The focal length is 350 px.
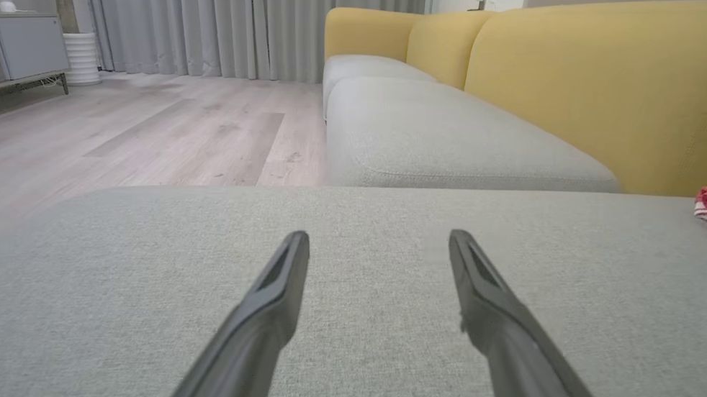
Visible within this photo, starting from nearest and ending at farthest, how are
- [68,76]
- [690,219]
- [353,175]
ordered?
[690,219] < [353,175] < [68,76]

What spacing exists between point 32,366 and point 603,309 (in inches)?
14.07

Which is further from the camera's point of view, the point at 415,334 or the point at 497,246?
the point at 497,246

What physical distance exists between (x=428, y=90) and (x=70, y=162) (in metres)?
1.39

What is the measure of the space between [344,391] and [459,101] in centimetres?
107.4

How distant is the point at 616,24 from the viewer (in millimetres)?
760

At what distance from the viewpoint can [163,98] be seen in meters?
2.55

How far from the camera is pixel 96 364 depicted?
192mm

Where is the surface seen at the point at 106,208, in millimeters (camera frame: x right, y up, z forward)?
(-253, -10, 370)

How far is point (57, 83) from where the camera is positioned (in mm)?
2693

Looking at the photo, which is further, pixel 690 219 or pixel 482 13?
pixel 482 13

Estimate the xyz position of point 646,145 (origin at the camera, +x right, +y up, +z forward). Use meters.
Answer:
(0.583, 0.107, 0.651)

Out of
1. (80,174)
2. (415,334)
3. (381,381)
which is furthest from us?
(80,174)

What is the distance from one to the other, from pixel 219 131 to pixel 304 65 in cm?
194.8

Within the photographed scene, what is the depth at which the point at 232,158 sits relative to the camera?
5.099 ft

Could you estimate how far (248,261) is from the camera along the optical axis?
27.7cm

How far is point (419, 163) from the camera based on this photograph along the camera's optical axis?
0.61m

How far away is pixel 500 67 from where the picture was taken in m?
1.27

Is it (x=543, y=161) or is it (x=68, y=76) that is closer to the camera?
(x=543, y=161)

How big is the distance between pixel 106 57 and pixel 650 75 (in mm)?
4111

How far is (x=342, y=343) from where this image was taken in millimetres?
206

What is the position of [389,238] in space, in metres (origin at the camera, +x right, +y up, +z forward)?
(0.032, -0.036, 0.310)

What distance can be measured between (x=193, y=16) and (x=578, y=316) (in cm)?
390.0
